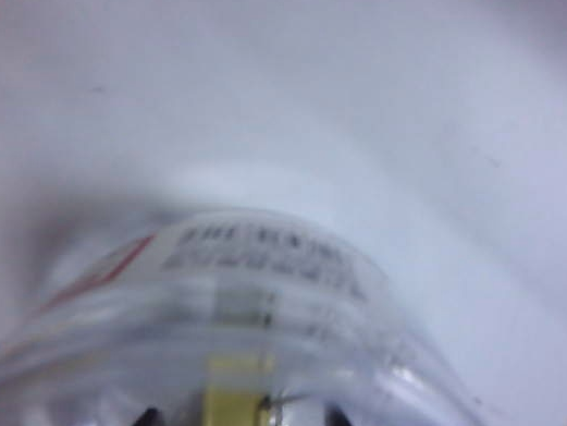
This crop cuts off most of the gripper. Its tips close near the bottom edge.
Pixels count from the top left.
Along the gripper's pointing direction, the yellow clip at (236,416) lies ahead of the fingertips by 2.0 cm.
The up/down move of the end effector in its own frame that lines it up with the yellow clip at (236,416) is 2.3 cm down.
